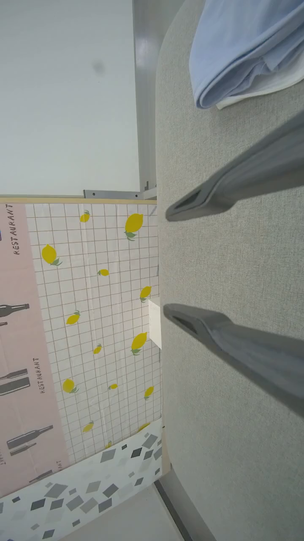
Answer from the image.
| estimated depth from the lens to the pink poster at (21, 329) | 801 millimetres |
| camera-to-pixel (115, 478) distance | 1202 millimetres |
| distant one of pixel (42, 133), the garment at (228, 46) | Pixel (42, 133) |
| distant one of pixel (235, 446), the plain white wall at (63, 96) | The plain white wall at (63, 96) |
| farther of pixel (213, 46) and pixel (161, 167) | Pixel (161, 167) |
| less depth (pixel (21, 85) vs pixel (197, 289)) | Pixel (197, 289) |
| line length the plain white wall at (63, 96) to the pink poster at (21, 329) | 961 millimetres |
